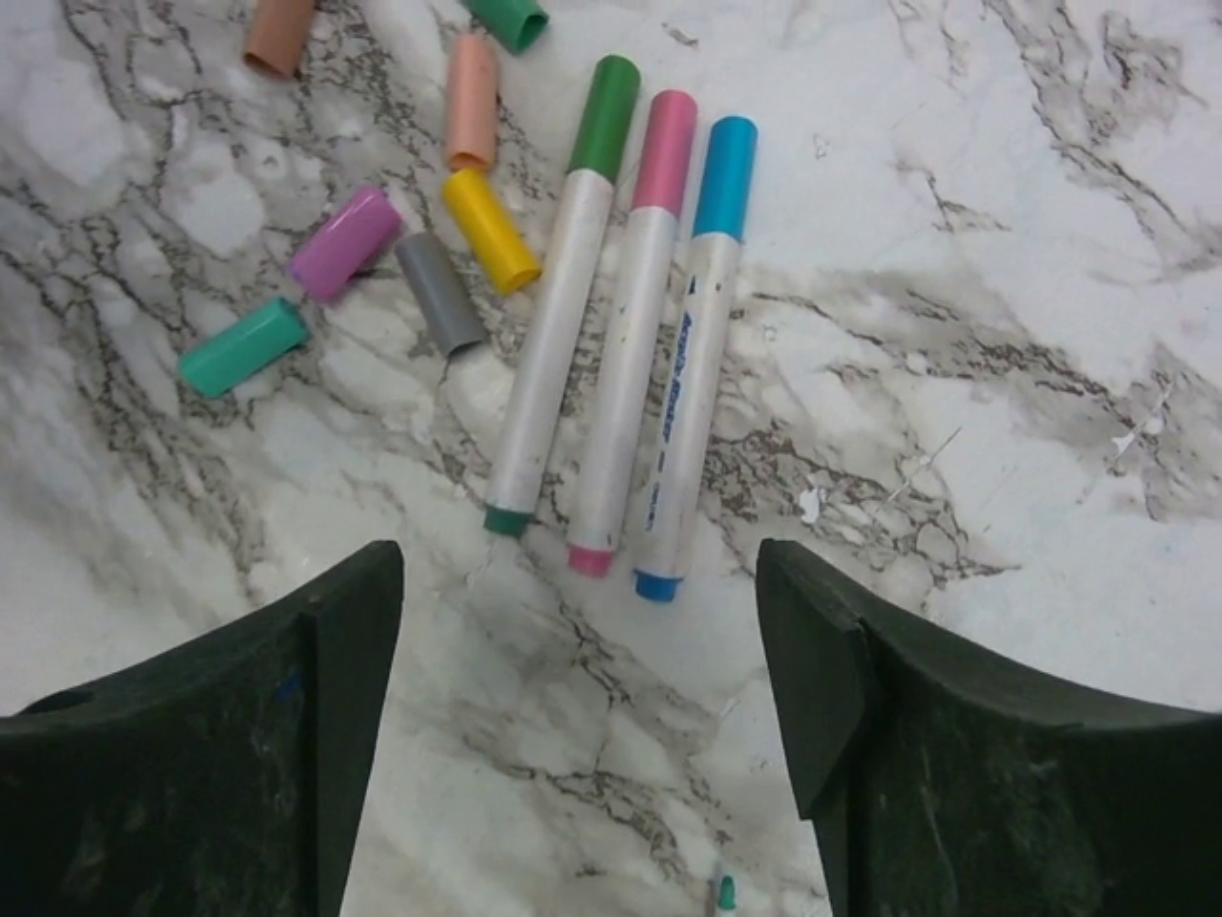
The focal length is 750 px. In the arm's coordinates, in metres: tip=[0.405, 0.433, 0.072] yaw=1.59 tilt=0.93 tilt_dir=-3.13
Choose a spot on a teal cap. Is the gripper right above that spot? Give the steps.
Teal cap: at (273, 329)
Where the gripper would land: (583, 544)
Error right in the image ≈ -0.077 m
Error up in the image ≈ 0.053 m
Image right, in the arm's axes = (cos(yaw), sin(yaw)) = (cos(1.59), sin(1.59)) = (-0.019, 1.000)
Image up, in the arm's axes = (-sin(yaw), cos(yaw)) = (-1.000, -0.019)
Move = error right * image right + error up * image up = -0.077 * (-0.019, 1.000) + 0.053 * (-1.000, -0.019) = (-0.052, -0.078) m
Target = tip + move = (0.405, 0.433) + (-0.052, -0.078) = (0.353, 0.355) m
Distance to move = sqrt((-0.052)^2 + (-0.078)^2) = 0.094 m
Lined up (within 0.02 m)? 0.094 >= 0.02, so no
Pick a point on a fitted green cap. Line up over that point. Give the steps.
Fitted green cap: at (617, 77)
Where the gripper would land: (583, 544)
Error right in the image ≈ 0.009 m
Error up in the image ≈ 0.116 m
Image right, in the arm's axes = (cos(yaw), sin(yaw)) = (cos(1.59), sin(1.59)) = (-0.019, 1.000)
Image up, in the arm's axes = (-sin(yaw), cos(yaw)) = (-1.000, -0.019)
Move = error right * image right + error up * image up = 0.009 * (-0.019, 1.000) + 0.116 * (-1.000, -0.019) = (-0.116, 0.007) m
Target = tip + move = (0.405, 0.433) + (-0.116, 0.007) = (0.289, 0.440) m
Distance to move = sqrt((-0.116)^2 + 0.007^2) = 0.116 m
Lined up already (within 0.02 m)? 0.116 >= 0.02, so no
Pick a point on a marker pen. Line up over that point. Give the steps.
Marker pen: at (676, 469)
Where the gripper would land: (583, 544)
Error right in the image ≈ 0.022 m
Error up in the image ≈ 0.019 m
Image right, in the arm's axes = (cos(yaw), sin(yaw)) = (cos(1.59), sin(1.59)) = (-0.019, 1.000)
Image up, in the arm's axes = (-sin(yaw), cos(yaw)) = (-1.000, -0.019)
Move = error right * image right + error up * image up = 0.022 * (-0.019, 1.000) + 0.019 * (-1.000, -0.019) = (-0.019, 0.022) m
Target = tip + move = (0.405, 0.433) + (-0.019, 0.022) = (0.386, 0.455) m
Distance to move = sqrt((-0.019)^2 + 0.022^2) = 0.029 m
Lined up already (within 0.02 m)? 0.029 >= 0.02, so no
